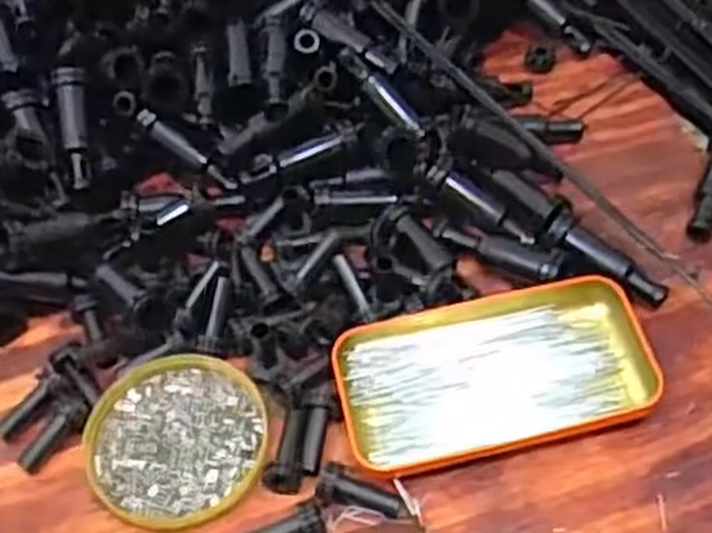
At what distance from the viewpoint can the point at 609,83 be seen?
58.8 cm

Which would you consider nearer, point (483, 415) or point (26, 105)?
point (483, 415)

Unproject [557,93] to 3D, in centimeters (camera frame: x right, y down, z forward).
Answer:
(12.2, -10.5, 58.7)

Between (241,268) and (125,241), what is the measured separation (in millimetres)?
66

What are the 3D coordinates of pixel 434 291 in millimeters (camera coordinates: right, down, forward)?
(39, 12, 479)

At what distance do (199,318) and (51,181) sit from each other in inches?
4.29

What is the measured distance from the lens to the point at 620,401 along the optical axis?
449 millimetres

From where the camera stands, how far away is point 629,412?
0.45 meters

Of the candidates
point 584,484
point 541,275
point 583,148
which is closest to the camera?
point 584,484

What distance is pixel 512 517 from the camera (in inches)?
16.80

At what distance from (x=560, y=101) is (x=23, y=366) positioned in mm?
339

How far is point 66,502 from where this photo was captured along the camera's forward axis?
1.470 feet

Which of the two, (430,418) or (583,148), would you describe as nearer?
(430,418)

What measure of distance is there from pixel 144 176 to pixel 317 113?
106mm

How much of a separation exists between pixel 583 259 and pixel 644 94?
14.6 centimetres

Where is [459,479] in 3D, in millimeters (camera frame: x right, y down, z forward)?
(47, 96, 438)

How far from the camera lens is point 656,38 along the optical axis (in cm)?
59.4

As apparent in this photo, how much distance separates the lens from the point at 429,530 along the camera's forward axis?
1.387ft

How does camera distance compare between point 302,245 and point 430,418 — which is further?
point 302,245

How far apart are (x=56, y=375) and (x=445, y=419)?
18.9cm

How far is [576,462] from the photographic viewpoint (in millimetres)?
440

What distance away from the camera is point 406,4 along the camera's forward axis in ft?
1.93

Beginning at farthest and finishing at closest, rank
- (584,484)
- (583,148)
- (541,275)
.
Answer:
(583,148) > (541,275) > (584,484)
